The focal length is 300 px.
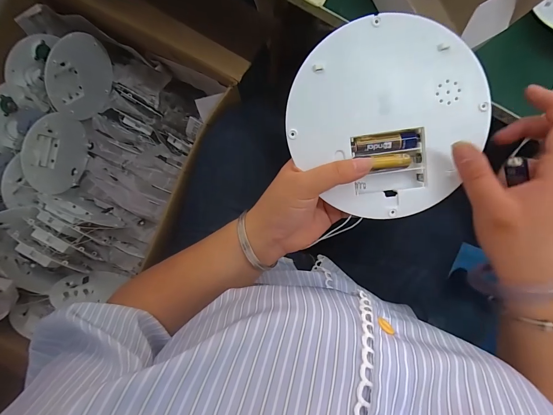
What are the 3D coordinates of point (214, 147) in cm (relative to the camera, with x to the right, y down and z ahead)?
(-9.1, -8.9, 43.3)

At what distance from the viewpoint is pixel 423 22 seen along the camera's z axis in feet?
0.717

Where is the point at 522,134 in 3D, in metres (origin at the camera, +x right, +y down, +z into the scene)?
(0.186, -0.055, 0.224)

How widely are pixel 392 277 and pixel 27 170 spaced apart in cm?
64.8

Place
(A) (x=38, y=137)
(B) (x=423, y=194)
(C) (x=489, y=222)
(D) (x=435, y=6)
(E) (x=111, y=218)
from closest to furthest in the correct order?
(C) (x=489, y=222) → (B) (x=423, y=194) → (D) (x=435, y=6) → (A) (x=38, y=137) → (E) (x=111, y=218)

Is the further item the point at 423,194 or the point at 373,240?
the point at 373,240

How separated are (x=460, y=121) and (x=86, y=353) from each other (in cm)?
36.9

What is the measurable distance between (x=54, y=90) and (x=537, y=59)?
2.212 ft

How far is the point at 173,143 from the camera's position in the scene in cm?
63.4

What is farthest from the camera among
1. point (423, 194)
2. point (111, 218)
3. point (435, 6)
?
point (111, 218)

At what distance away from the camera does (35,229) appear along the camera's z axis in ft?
1.647

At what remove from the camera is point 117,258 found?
2.029 feet

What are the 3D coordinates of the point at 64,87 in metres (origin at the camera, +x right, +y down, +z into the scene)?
(-0.367, -0.207, 0.511)

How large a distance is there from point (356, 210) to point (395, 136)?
0.067 meters

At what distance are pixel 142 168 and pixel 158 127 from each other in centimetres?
9.2

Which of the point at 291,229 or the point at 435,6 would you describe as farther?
the point at 435,6

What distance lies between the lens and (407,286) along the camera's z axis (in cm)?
50.3

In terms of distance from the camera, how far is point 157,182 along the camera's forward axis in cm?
61.7

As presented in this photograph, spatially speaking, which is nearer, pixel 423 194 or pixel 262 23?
pixel 423 194

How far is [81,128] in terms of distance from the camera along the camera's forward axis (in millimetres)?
587

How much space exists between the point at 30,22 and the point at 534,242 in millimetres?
698

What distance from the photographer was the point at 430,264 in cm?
49.1

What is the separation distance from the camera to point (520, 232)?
0.661 ft
